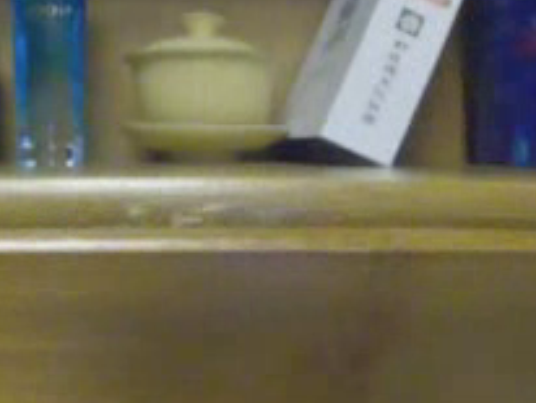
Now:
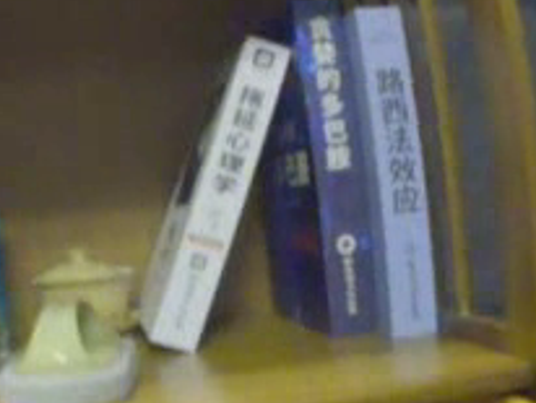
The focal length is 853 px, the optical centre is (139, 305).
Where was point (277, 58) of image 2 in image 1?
out of view
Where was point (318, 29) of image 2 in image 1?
out of view
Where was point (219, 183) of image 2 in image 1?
out of view
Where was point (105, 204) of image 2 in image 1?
out of view
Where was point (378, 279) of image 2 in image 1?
out of view
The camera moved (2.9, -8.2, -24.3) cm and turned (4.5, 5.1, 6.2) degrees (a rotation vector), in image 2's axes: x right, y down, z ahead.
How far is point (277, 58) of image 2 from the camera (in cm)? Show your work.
In image 1: out of view, so can't triangulate
Depth by eye ~ 57.7 cm
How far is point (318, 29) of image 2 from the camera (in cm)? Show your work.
In image 1: out of view, so can't triangulate
Depth by eye ~ 56.0 cm
